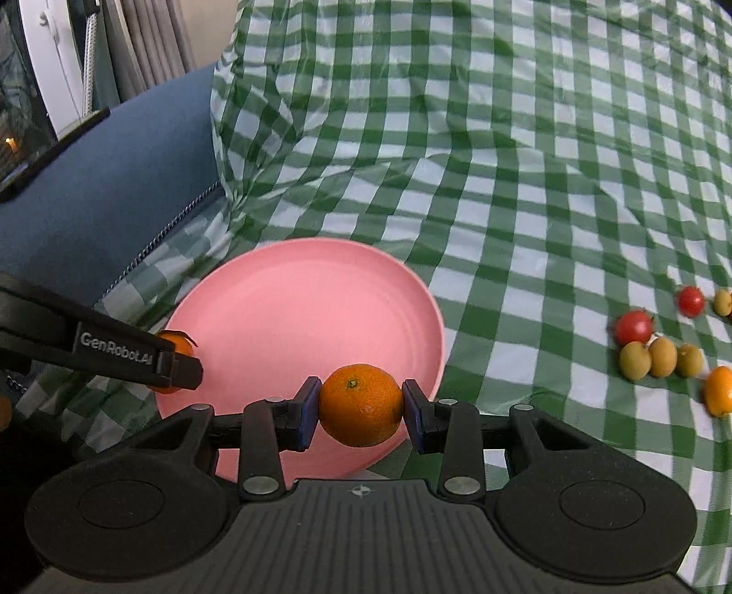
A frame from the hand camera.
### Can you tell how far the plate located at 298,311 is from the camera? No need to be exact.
253 mm.

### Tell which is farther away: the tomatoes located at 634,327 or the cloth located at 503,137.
The cloth.

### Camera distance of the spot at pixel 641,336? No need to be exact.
196 mm.

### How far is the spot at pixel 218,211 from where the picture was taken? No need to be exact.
337 mm.

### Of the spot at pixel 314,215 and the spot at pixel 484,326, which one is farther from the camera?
The spot at pixel 314,215.

